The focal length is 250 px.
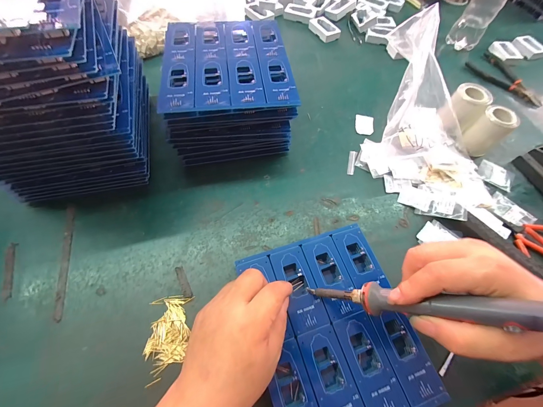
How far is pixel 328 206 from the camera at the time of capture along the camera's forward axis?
35.0 centimetres

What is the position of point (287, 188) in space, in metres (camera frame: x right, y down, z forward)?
(0.023, -0.022, 0.359)

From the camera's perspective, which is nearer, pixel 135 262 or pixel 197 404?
pixel 197 404

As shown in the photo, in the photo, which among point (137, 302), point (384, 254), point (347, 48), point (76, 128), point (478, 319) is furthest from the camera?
point (347, 48)

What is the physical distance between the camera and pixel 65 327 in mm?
269

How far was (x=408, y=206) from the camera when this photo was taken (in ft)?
1.158

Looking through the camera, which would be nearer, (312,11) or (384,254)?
(384,254)

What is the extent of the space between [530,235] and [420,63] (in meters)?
0.278

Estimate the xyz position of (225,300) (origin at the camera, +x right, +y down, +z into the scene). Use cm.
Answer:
(-4.0, 8.5, 21.6)

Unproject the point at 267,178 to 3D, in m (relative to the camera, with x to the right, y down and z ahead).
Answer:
(-0.005, -0.037, 0.367)

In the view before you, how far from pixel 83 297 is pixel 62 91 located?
0.719ft

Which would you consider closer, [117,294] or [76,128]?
[76,128]

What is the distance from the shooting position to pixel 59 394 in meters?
0.245

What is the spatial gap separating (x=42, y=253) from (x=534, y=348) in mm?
475

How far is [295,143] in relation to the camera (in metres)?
0.400

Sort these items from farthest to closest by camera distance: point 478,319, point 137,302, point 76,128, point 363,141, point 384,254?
point 363,141
point 384,254
point 137,302
point 76,128
point 478,319

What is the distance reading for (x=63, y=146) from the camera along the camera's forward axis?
259 millimetres

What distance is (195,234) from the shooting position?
0.323m

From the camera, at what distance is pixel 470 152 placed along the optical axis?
0.415 m

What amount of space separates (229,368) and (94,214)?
0.274 metres

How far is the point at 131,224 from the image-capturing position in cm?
32.3

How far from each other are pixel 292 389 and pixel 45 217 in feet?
1.209

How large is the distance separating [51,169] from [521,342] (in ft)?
1.514
